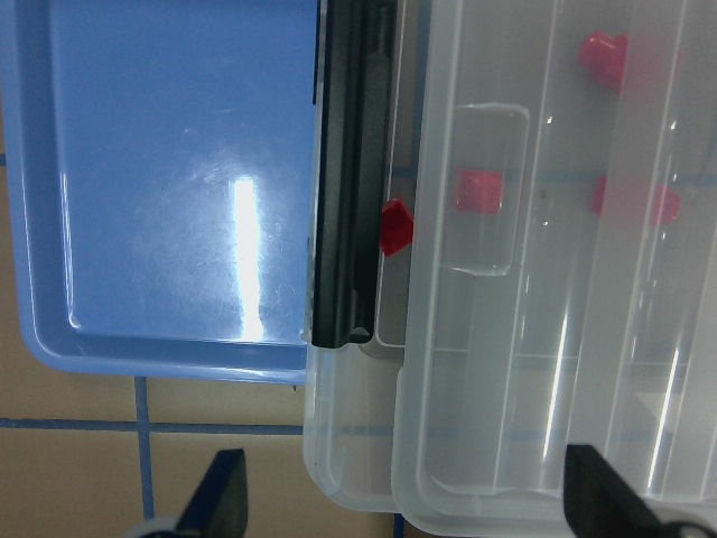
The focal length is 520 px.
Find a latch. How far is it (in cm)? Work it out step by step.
Position in the image: (348, 167)
Edge pixels: (319, 172), (387, 175)
Size in the image = √((387 - 319)² + (175 - 172)²) = 68 px
True size ≈ 3.4 cm
Depth = focal length · true size / size in the image = 520 · 3.4 / 68 = 26.0 cm
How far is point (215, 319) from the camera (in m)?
0.446
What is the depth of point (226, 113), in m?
0.408
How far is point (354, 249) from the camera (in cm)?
26.1
